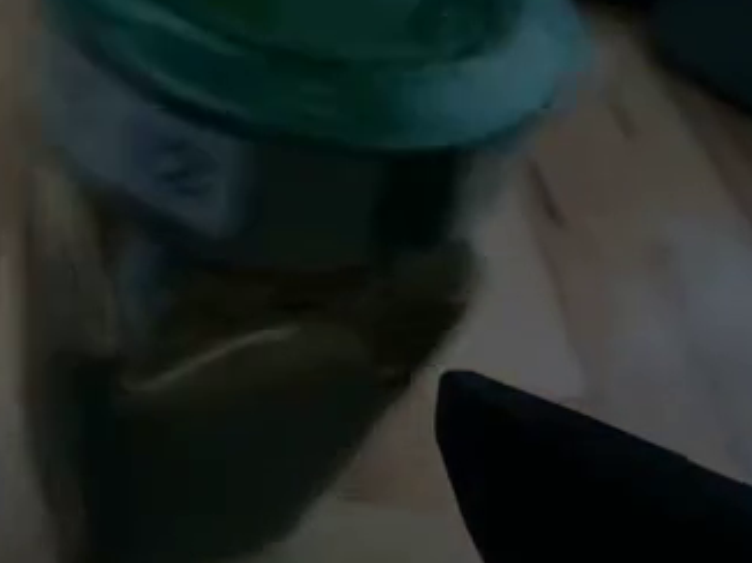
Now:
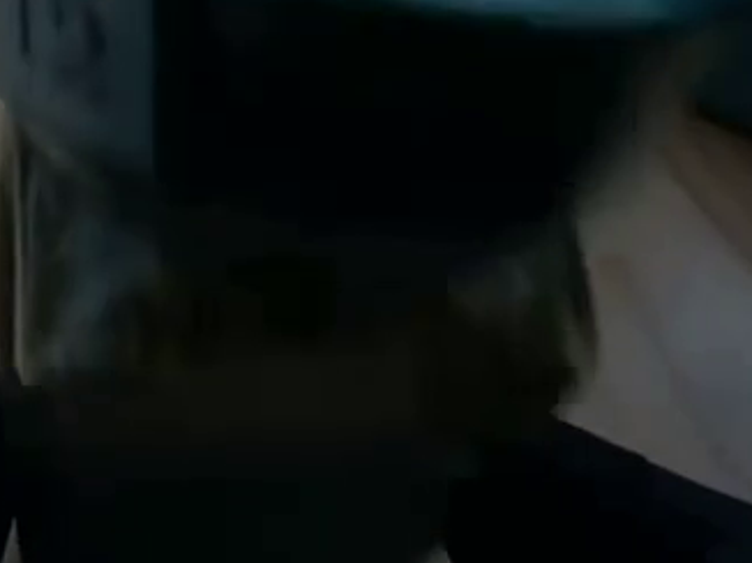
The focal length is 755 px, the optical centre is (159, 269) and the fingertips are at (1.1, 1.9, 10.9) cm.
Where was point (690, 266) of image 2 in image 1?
[717, 256]
